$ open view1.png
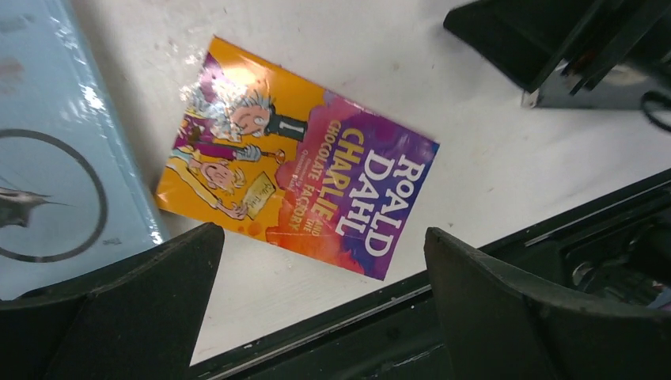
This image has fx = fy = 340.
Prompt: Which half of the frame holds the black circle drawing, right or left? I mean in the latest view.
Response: left

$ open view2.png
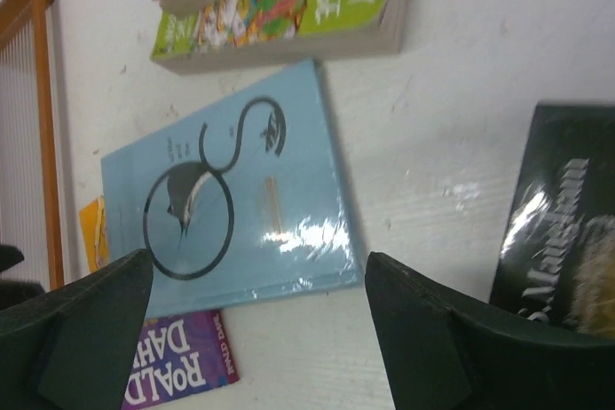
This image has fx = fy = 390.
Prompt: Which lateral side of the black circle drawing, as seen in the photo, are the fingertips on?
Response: right

